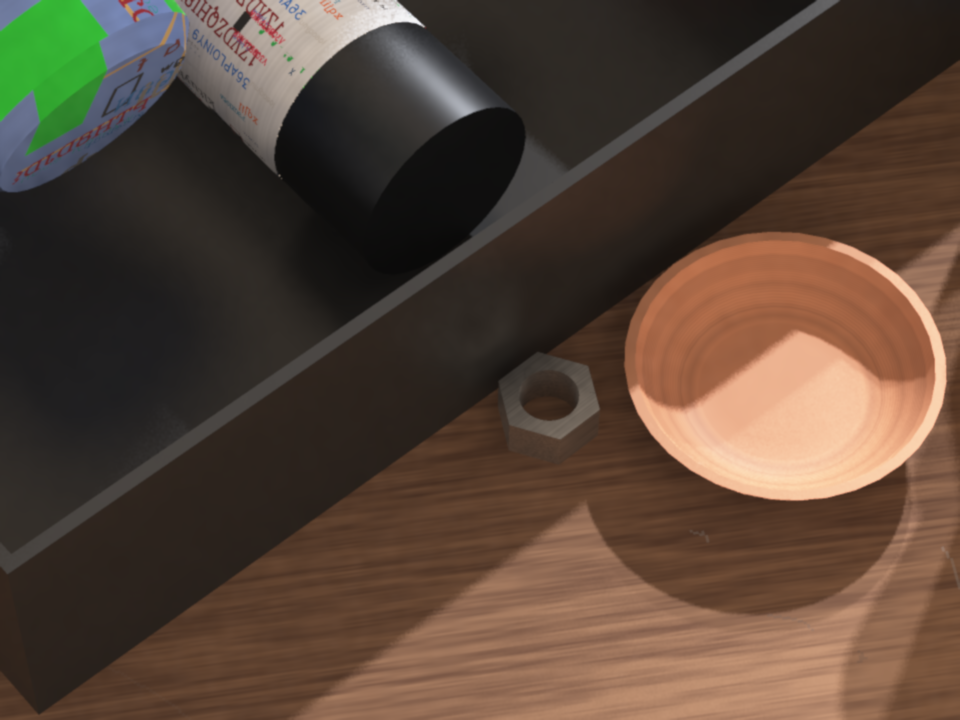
Using depth, how far is the nut at [548, 383] from the bowl at [785, 366]?
[a] 2.5 centimeters [b] 1.5 centimeters [c] 4.1 centimeters [d] 6.8 centimeters
Answer: d
What is the distance between point [639, 99] and point [793, 564], measured point to point?
[a] 29.3 centimeters [b] 16.3 centimeters
Answer: b
distance from camera to the bowl at [785, 366]?
[a] 93.9 centimeters [b] 51.5 centimeters [c] 171.2 centimeters [d] 28.2 centimeters
Answer: a
What's the z-distance of point [501, 271] from the camera?
[a] 52.4 centimeters [b] 151.6 centimeters [c] 30.8 centimeters [d] 89.1 centimeters
Answer: d
